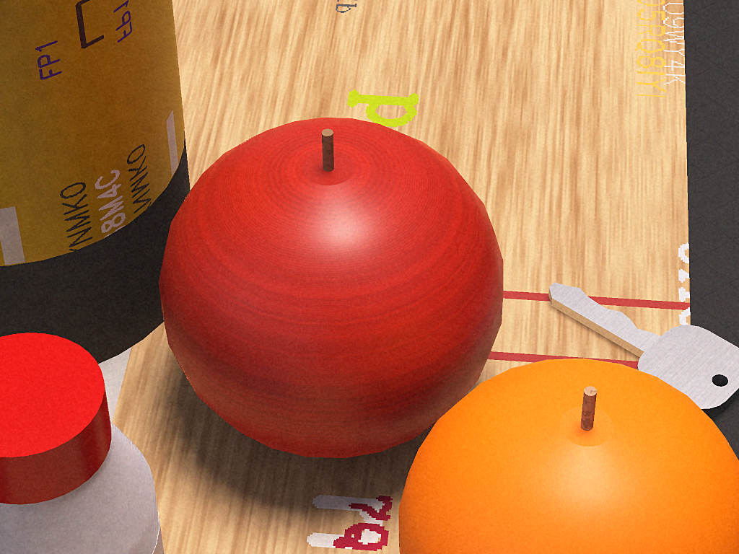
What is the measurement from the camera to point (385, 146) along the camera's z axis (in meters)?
0.439

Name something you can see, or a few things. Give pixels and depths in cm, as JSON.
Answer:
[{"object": "key", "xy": [666, 354], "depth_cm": 48.6}]

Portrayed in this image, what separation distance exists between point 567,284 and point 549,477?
13.8cm

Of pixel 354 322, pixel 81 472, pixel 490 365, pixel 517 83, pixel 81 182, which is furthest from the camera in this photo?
pixel 517 83

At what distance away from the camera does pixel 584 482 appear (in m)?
0.376

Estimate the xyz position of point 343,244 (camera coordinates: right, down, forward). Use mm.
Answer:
(-6, -7, 420)

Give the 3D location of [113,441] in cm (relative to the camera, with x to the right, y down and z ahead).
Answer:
(-4.7, 3.1, 36.3)

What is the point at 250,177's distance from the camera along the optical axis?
17.04 inches

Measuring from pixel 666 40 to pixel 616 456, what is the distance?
23.2 cm

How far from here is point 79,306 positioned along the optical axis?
474 millimetres

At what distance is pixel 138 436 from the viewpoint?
473 mm

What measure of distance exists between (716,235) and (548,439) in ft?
0.515

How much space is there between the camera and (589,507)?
374 millimetres

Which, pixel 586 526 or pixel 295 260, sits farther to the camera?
pixel 295 260

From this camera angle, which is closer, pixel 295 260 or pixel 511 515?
pixel 511 515

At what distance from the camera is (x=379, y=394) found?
0.426m

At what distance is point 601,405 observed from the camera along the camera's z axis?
38.8 centimetres

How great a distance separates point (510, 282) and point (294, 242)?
0.104m
